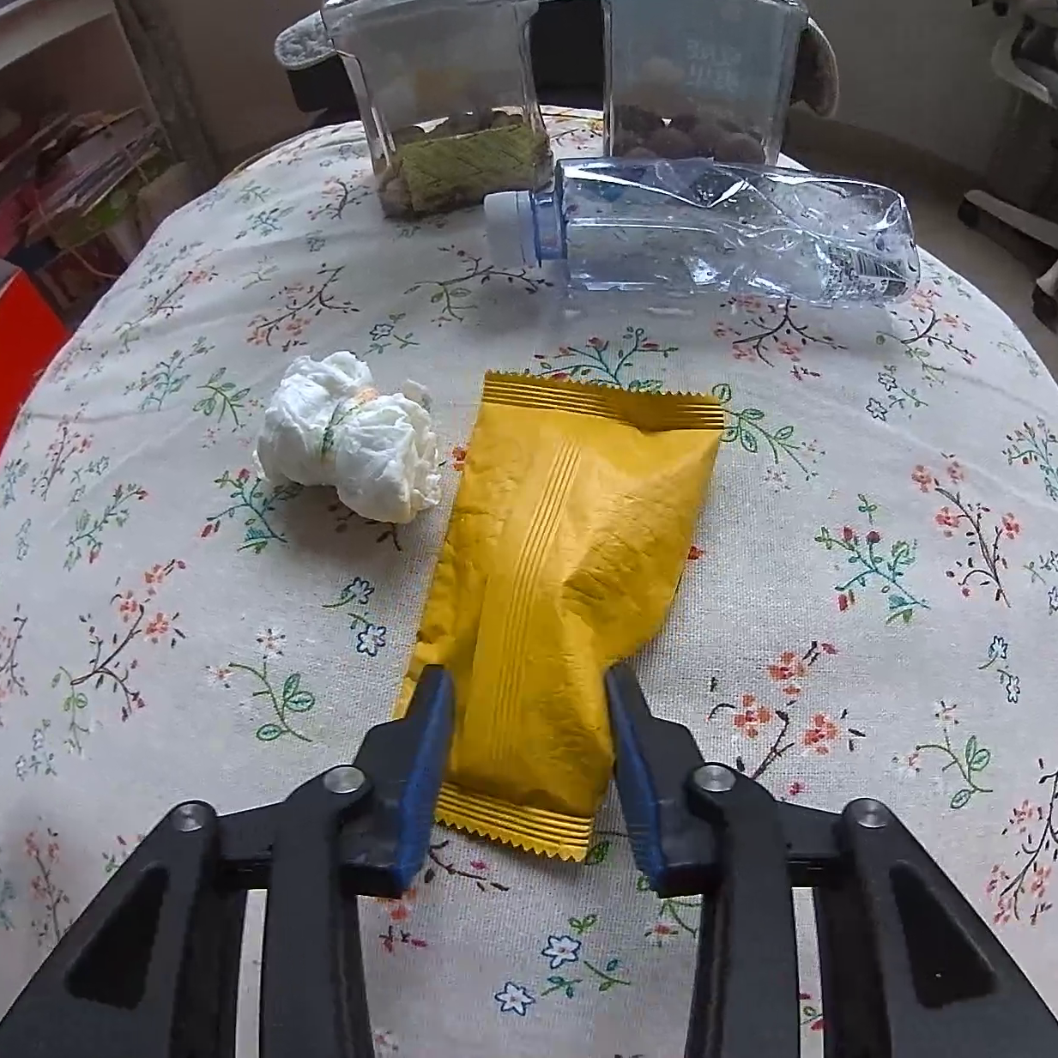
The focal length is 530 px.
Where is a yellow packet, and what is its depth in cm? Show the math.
Position in the image: (585, 482)
Endpoints: (434, 573), (655, 633)
Apparent span = √((655 - 434)² + (633 - 573)²) = 229 px
Physical span ≈ 5.5 cm
Depth = focal length · physical span / apparent span = 530 · 5.5 / 229 = 12.7 cm
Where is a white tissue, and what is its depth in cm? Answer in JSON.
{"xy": [380, 459], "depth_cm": 12.4}
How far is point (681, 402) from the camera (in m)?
0.138
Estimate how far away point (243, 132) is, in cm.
80.9
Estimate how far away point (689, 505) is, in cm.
12.9
